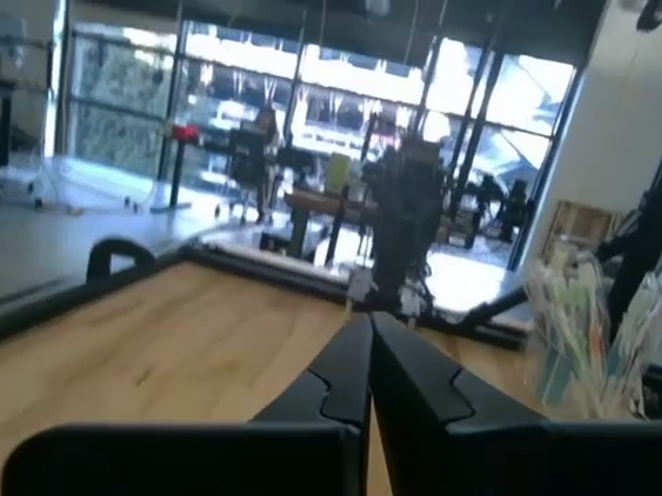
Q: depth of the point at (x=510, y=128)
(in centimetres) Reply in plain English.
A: 426.5 cm from the camera.
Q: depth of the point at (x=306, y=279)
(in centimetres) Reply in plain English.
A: 82.1 cm from the camera.
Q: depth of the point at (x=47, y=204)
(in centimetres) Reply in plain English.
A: 393.7 cm from the camera.
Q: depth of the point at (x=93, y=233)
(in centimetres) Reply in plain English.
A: 348.4 cm from the camera.
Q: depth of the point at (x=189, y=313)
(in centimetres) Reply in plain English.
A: 60.6 cm from the camera.
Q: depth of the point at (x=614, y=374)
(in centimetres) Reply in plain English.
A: 49.5 cm from the camera.
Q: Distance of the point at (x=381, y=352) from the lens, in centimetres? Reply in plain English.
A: Roughly 8.6 cm.
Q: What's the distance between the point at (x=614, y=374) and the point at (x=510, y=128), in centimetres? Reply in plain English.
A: It's about 422.4 cm.
